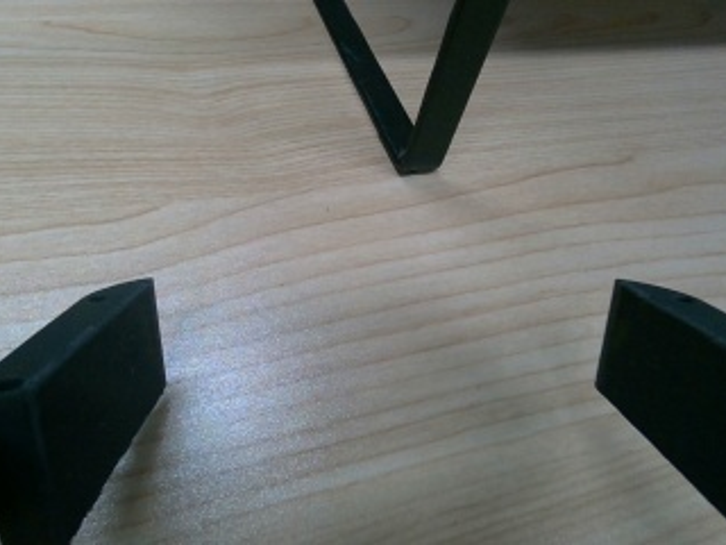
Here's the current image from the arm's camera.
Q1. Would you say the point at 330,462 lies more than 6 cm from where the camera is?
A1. Yep

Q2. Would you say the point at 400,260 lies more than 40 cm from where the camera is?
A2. Nope

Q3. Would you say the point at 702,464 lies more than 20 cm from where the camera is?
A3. Nope

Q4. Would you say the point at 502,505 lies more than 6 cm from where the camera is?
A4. Yep

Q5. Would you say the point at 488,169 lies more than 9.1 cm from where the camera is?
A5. Yep

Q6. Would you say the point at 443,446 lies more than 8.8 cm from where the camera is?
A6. Yep

